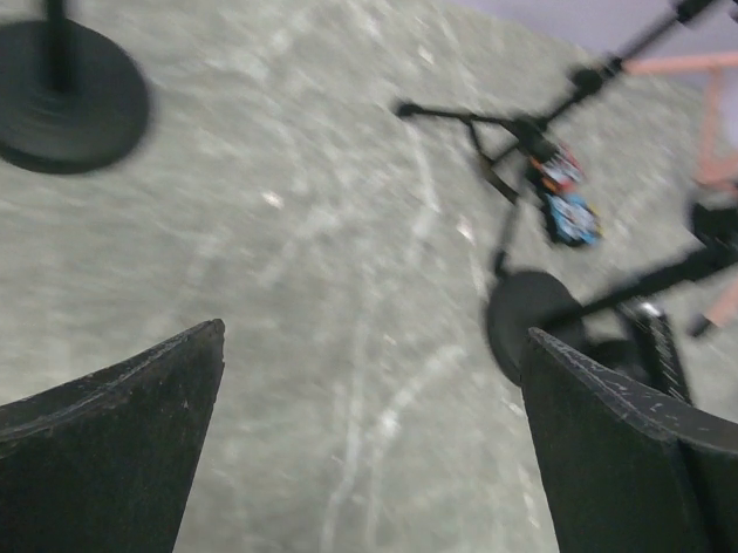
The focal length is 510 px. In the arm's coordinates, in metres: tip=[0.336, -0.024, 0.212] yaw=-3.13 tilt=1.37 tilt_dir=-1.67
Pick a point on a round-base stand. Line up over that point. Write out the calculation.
Round-base stand: at (52, 131)
Going straight down, the gripper lands at: (231, 429)
Offset right in the image ≈ -0.135 m
Offset up in the image ≈ 0.161 m
Image right, in the arm's axes = (cos(yaw), sin(yaw)) = (cos(-3.13), sin(-3.13)) = (-1.000, -0.012)
Image up, in the arm's axes = (-sin(yaw), cos(yaw)) = (0.012, -1.000)
Move = offset right · image right + offset up · image up = -0.135 · (-1.000, -0.012) + 0.161 · (0.012, -1.000) = (0.137, -0.159) m
Target = tip + move = (0.336, -0.024) + (0.137, -0.159) = (0.473, -0.183) m
Distance to move = √(0.137² + (-0.159)²) = 0.210 m
Lined up to begin with (within 0.02 m)? 0.210 ≥ 0.02, so no
